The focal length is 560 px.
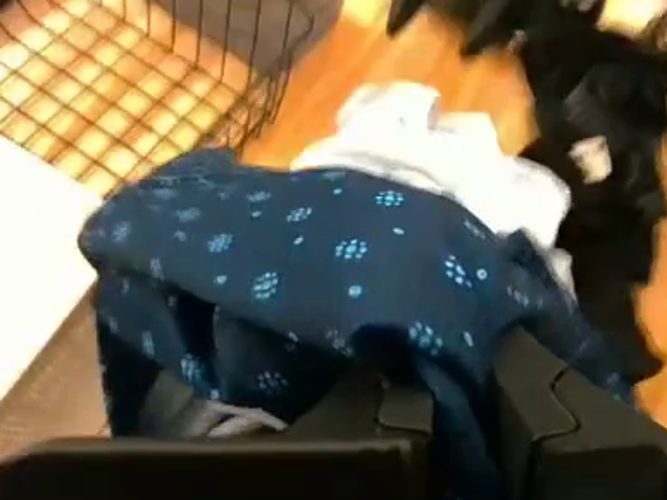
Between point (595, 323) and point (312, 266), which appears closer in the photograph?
point (312, 266)

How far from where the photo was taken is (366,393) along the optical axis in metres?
0.067

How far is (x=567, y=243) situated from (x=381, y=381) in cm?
46.0

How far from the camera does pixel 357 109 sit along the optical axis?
1.706 ft

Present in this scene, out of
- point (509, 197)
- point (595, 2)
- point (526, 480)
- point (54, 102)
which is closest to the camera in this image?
point (526, 480)

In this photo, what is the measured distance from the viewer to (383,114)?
0.507 metres

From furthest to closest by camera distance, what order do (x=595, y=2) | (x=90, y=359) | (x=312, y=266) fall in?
(x=595, y=2) → (x=90, y=359) → (x=312, y=266)

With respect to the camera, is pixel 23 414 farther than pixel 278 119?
No

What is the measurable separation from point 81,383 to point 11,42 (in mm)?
375

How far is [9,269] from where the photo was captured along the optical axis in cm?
23.8

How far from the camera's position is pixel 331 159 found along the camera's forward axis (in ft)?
1.541

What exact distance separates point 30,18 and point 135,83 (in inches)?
4.52

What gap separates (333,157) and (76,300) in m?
0.274

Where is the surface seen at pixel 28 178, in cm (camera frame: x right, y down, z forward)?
(-13.1, -3.1, 25.3)

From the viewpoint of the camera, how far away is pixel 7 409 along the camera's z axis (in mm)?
234

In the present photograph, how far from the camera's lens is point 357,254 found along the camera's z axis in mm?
86

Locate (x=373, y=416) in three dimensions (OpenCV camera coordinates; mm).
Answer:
(4, 18, 62)

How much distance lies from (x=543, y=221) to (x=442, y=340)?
384mm

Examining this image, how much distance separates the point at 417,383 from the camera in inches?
2.74

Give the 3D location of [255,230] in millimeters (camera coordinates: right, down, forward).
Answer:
(-13, -3, 98)

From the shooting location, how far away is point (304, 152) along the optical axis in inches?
20.17

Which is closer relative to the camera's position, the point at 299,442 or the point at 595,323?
the point at 299,442

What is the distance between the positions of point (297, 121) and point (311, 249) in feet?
1.547
